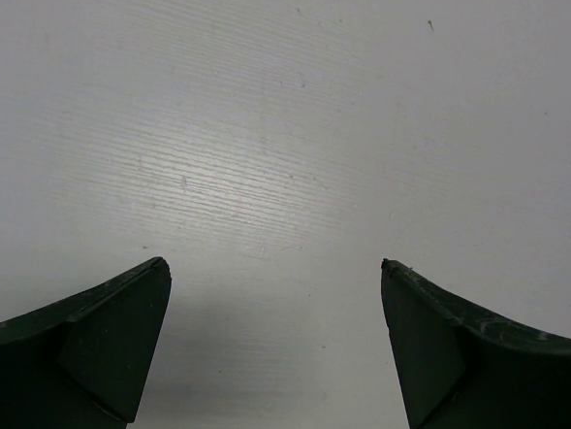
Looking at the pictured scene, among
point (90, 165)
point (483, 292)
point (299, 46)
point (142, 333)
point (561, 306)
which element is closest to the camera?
point (142, 333)

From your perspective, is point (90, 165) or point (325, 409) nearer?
point (90, 165)

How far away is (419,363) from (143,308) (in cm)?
8.6

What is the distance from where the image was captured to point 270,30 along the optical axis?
293mm

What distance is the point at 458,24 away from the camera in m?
0.348

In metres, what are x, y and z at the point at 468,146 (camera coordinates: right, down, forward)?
(0.165, -0.062, 0.342)

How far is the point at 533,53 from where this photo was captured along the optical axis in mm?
375

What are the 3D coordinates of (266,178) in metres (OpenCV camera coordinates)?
(-0.014, -0.027, 0.283)

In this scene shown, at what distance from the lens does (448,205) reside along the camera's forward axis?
33.1 cm

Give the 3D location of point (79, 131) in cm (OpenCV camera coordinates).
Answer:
(-13.4, -5.4, 24.8)

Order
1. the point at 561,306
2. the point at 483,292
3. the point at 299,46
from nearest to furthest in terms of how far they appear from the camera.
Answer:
1. the point at 299,46
2. the point at 483,292
3. the point at 561,306

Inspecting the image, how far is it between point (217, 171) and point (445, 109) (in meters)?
0.210

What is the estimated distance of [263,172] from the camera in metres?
0.282

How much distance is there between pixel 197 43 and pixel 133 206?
0.410ft

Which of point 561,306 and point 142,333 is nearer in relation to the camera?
point 142,333

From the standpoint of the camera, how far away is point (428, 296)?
102 mm

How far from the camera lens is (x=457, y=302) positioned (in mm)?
98

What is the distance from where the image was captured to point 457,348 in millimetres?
80

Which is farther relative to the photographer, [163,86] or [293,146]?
[293,146]

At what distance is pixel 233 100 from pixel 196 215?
0.089 metres

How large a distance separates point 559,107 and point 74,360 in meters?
0.461

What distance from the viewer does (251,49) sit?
287 mm

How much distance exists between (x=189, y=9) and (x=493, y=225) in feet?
1.020
